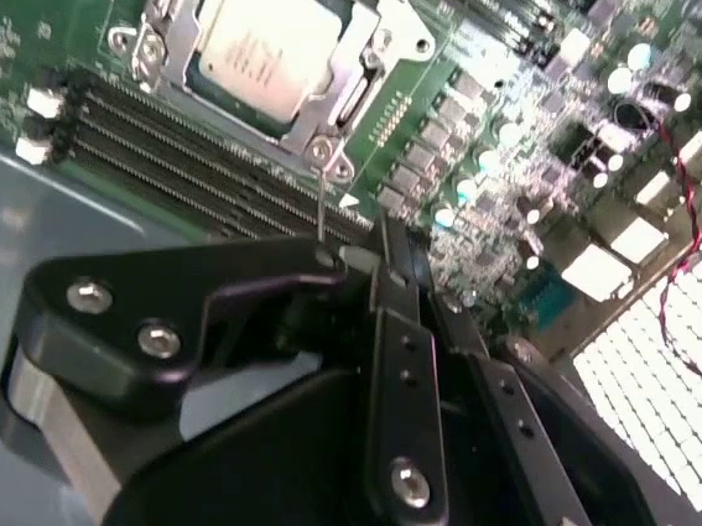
Q1. Please report the distance between the lens and the surface at x=372, y=113.
A1. 0.190 meters

Q2. Please report the distance between the lens and the surface at x=654, y=47.
A2. 0.174 meters

Q3. Please report the distance between the lens and the surface at x=414, y=508.
A3. 0.060 meters

Q4. Please report the distance between the lens and the surface at x=249, y=449.
A4. 0.066 meters

Q5. Please report the distance between the lens and the surface at x=587, y=69.
A5. 0.178 meters

